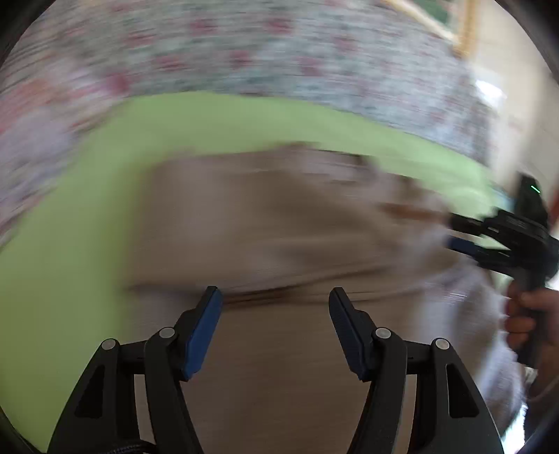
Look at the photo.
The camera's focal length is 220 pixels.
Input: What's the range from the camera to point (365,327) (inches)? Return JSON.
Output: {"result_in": 3.1}
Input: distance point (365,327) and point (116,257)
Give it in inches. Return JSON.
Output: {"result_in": 8.4}
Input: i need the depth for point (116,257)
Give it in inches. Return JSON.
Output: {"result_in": 6.5}
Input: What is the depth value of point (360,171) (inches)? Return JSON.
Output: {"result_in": 13.1}
